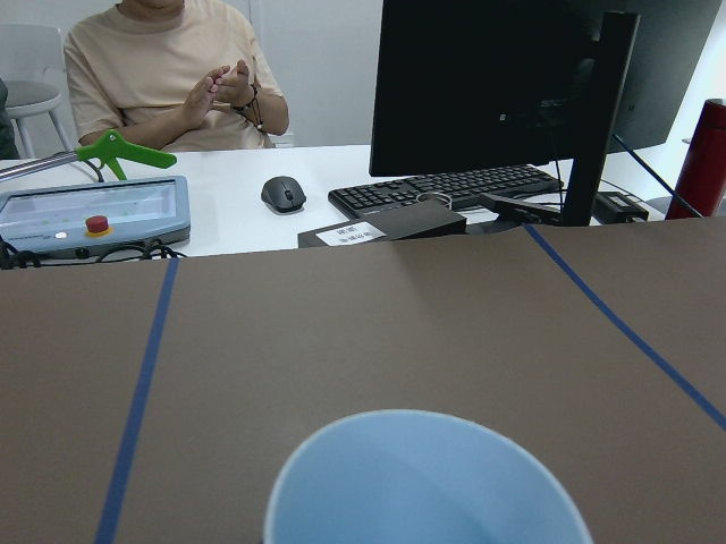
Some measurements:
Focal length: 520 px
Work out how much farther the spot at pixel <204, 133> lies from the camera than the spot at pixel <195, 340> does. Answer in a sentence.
Along the optical axis, the spot at pixel <204, 133> is offset behind the spot at pixel <195, 340> by 852 mm.
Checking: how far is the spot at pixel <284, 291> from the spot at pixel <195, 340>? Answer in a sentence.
A string stretched from the spot at pixel <284, 291> to the spot at pixel <195, 340> would measure 101 mm.
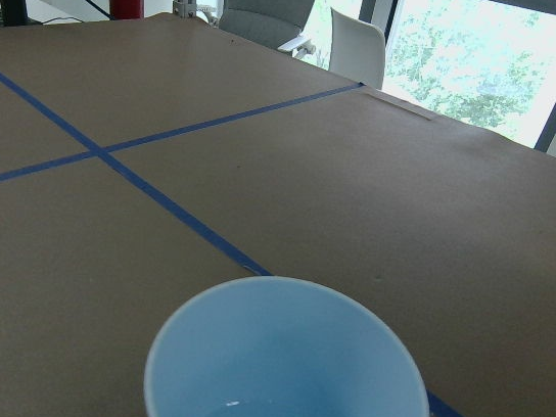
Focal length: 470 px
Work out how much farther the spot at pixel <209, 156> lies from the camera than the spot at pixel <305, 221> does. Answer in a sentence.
Along the optical axis, the spot at pixel <209, 156> is offset behind the spot at pixel <305, 221> by 66 mm.
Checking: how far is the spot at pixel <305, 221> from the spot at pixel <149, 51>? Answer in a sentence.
A string stretched from the spot at pixel <305, 221> to the spot at pixel <149, 51> would measure 447 mm.
